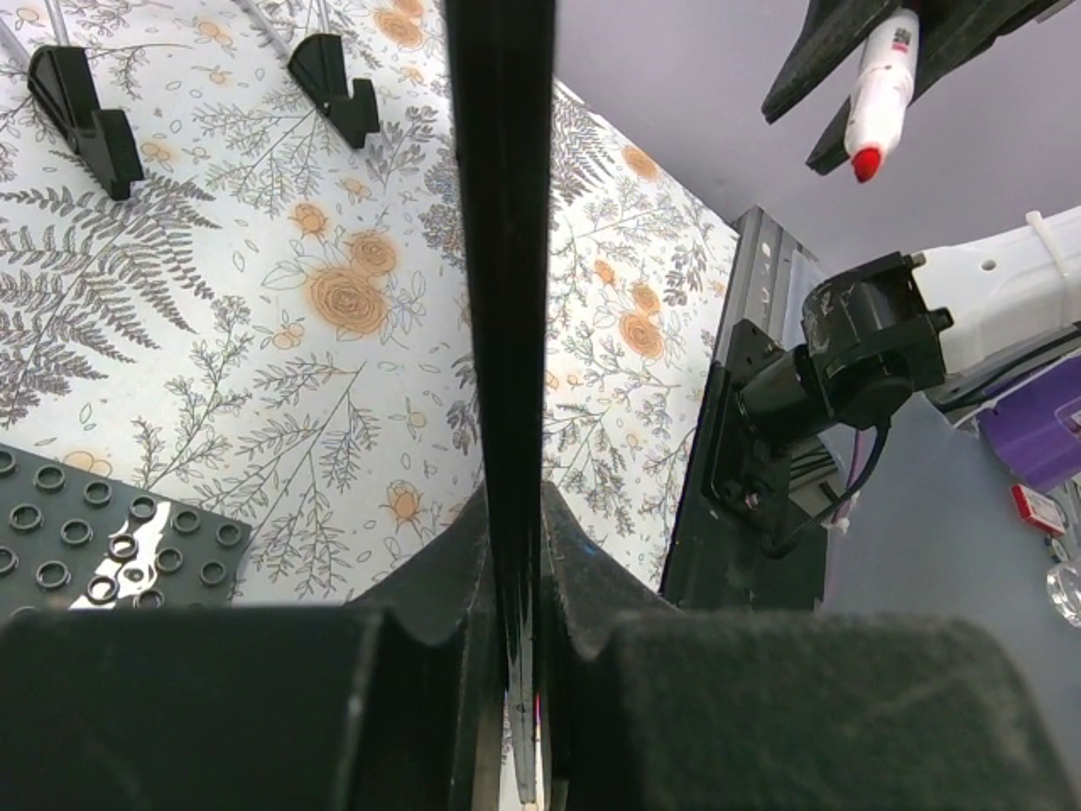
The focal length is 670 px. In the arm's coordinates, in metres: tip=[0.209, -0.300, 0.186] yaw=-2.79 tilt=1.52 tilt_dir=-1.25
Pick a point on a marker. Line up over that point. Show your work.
Marker: pixel (882, 93)
Where the gripper would land: (312, 665)
Offset right in the image ~ 0.014 m
Offset up in the image ~ 0.032 m
Image right, in the arm's axes = (cos(yaw), sin(yaw)) = (cos(-2.79), sin(-2.79)) = (-0.939, -0.344)
Image up, in the arm's axes = (-sin(yaw), cos(yaw)) = (0.344, -0.939)
Move = offset right * image right + offset up * image up = 0.014 * (-0.939, -0.344) + 0.032 * (0.344, -0.939) = (-0.002, -0.035) m
Target = tip + move = (0.209, -0.300) + (-0.002, -0.035) = (0.207, -0.335) m
Distance to move = sqrt((-0.002)**2 + (-0.035)**2) = 0.035 m
Lined up before the move (within 0.02 m)? 0.035 >= 0.02, so no
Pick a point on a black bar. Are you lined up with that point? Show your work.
Black bar: pixel (502, 254)
Where the gripper would land: (312, 665)
Offset right in the image ~ -0.049 m, ignoring height (the point only appears right of the landing spot because of the viewpoint)
Offset up in the image ~ -0.031 m, ignoring height (the point only appears above the landing spot because of the viewpoint)
Image right, in the arm's axes = (cos(yaw), sin(yaw)) = (cos(-2.79), sin(-2.79)) = (-0.939, -0.344)
Image up, in the arm's axes = (-sin(yaw), cos(yaw)) = (0.344, -0.939)
Move = offset right * image right + offset up * image up = -0.049 * (-0.939, -0.344) + (-0.031) * (0.344, -0.939) = (0.035, 0.046) m
Target = tip + move = (0.209, -0.300) + (0.035, 0.046) = (0.244, -0.254) m
Distance to move = sqrt(0.035**2 + 0.046**2) = 0.058 m
Lined up (within 0.02 m)? 0.058 >= 0.02, so no
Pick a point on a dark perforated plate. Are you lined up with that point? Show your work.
Dark perforated plate: pixel (102, 548)
Where the gripper would land: (312, 665)
Offset right in the image ~ -0.085 m
Offset up in the image ~ 0.026 m
Image right, in the arm's axes = (cos(yaw), sin(yaw)) = (cos(-2.79), sin(-2.79)) = (-0.939, -0.344)
Image up, in the arm's axes = (-sin(yaw), cos(yaw)) = (0.344, -0.939)
Move = offset right * image right + offset up * image up = -0.085 * (-0.939, -0.344) + 0.026 * (0.344, -0.939) = (0.089, 0.005) m
Target = tip + move = (0.209, -0.300) + (0.089, 0.005) = (0.298, -0.295) m
Distance to move = sqrt(0.089**2 + 0.005**2) = 0.089 m
Lined up (within 0.02 m)? 0.089 >= 0.02, so no
